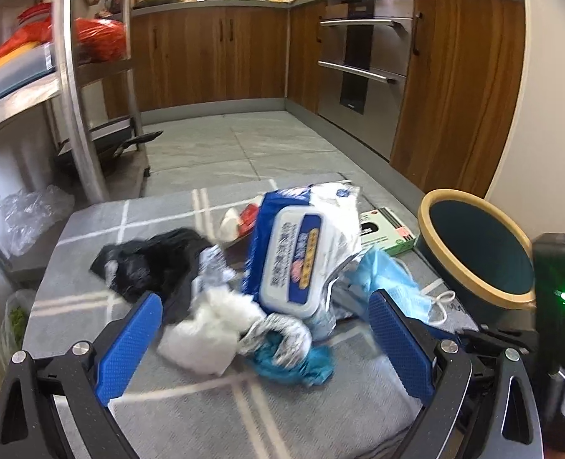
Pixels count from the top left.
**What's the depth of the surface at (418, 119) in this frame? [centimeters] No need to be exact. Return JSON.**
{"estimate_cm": 65}

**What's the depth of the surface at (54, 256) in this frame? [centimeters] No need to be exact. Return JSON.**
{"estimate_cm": 25}

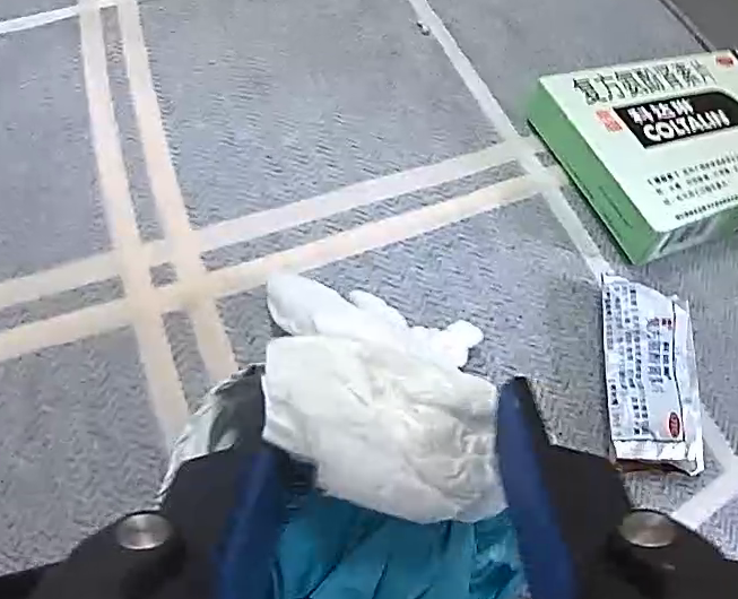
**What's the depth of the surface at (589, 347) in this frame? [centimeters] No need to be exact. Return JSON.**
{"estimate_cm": 19}

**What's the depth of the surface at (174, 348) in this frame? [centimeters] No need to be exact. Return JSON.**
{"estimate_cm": 17}

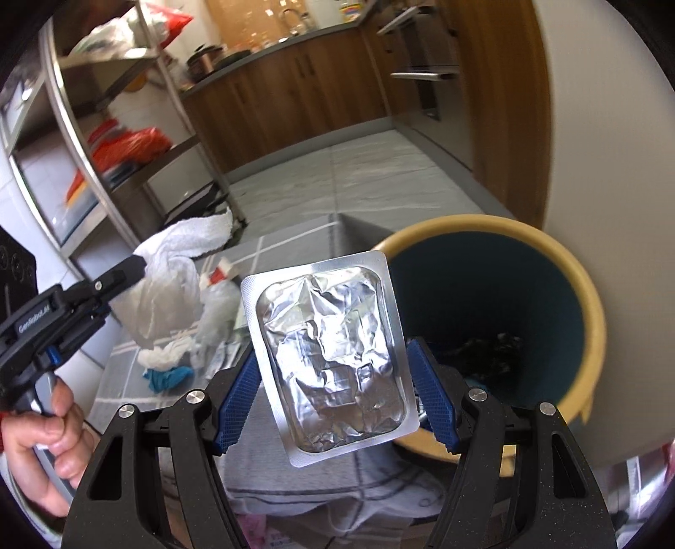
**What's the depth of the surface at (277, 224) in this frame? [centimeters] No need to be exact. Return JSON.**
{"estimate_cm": 98}

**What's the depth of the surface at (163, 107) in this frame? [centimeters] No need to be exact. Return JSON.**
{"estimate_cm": 97}

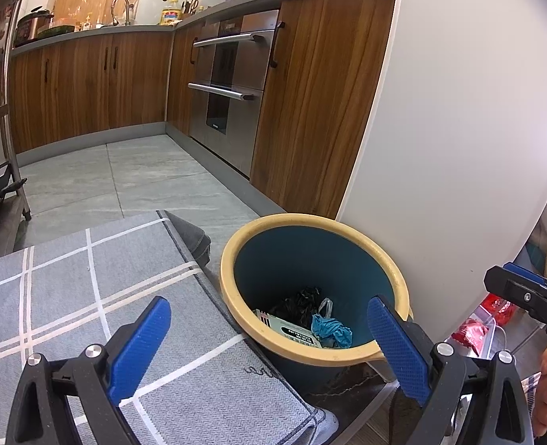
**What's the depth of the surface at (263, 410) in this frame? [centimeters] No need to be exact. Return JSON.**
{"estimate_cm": 17}

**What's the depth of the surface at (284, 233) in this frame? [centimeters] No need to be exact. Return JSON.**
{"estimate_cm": 40}

